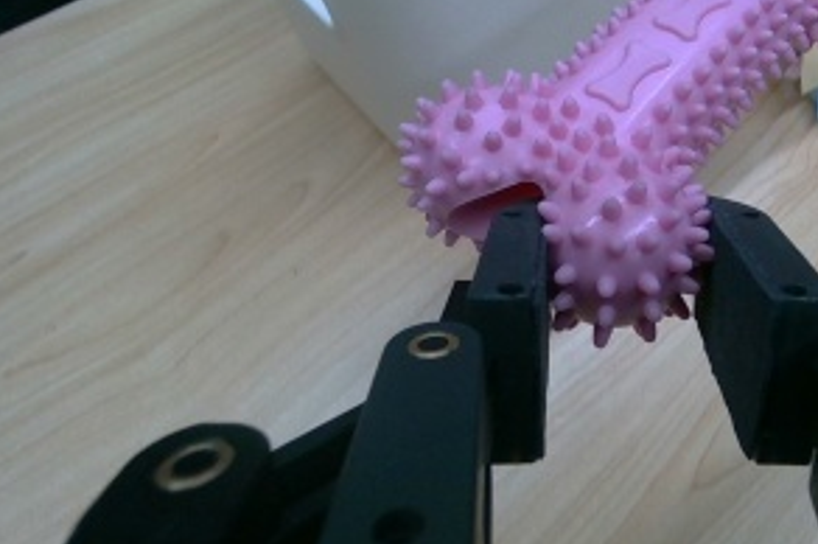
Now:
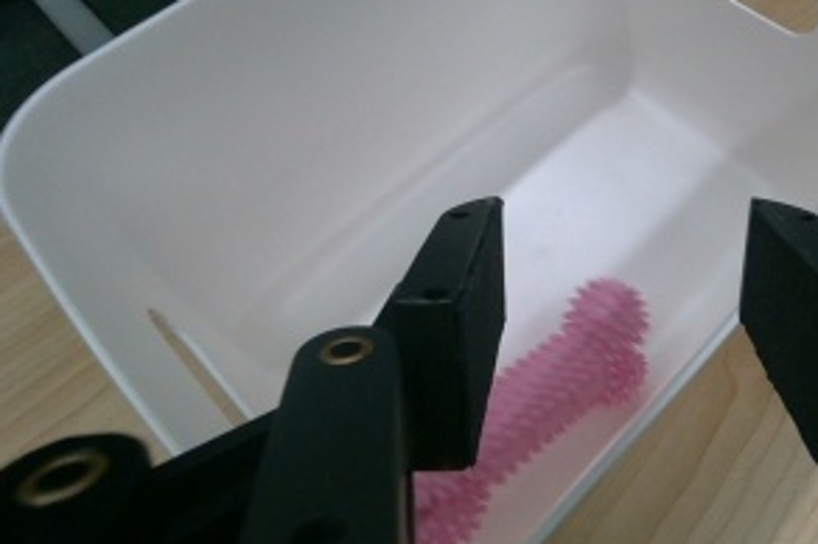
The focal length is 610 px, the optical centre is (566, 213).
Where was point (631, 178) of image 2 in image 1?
out of view
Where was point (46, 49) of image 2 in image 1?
hidden
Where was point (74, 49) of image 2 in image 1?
hidden
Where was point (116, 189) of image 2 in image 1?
out of view
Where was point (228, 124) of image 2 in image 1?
out of view
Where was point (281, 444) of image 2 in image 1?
on the gripper
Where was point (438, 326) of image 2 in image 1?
on the gripper
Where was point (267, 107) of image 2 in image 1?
out of view
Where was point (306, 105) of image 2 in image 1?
out of view
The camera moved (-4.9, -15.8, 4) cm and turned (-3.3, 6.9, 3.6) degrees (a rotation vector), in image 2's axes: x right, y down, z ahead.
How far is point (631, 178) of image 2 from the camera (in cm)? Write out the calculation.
In image 1: out of view, so can't triangulate
Depth by eye ≈ 32.5 cm
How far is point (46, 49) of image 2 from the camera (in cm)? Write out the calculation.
In image 1: hidden, so can't triangulate
Depth by eye ≈ 123.8 cm
